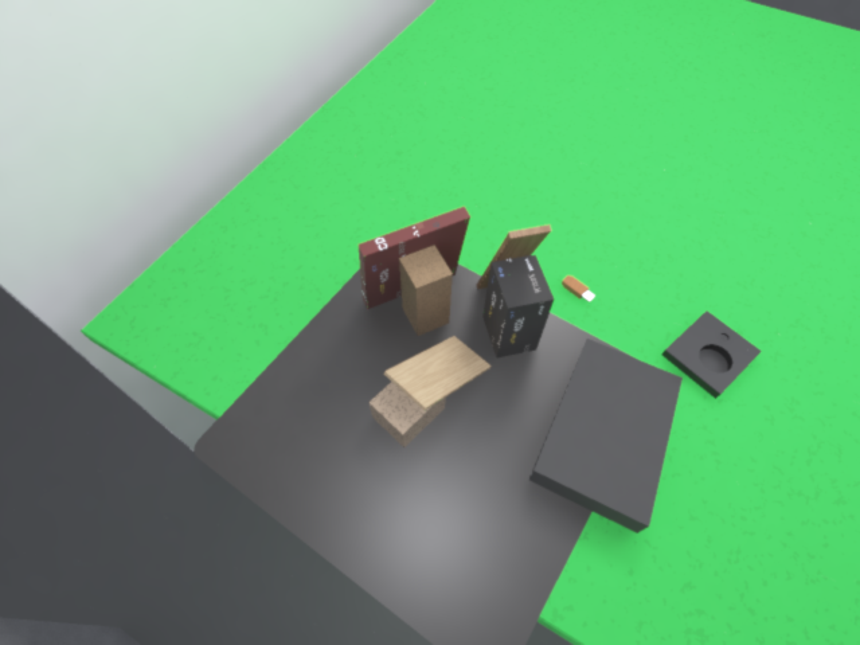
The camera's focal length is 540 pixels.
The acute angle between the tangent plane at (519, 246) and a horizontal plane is 69°.
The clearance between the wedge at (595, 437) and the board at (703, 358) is 6 mm.
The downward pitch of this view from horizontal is 58°.
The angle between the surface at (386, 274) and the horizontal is 80°.
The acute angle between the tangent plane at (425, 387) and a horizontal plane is 30°.
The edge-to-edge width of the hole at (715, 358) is 39 mm.
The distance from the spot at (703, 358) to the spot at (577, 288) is 174 mm.
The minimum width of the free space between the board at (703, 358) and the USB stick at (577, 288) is 108 mm.
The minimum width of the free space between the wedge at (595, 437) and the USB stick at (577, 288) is 53 mm.
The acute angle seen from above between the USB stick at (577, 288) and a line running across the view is 45°.
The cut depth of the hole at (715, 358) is 13 mm.
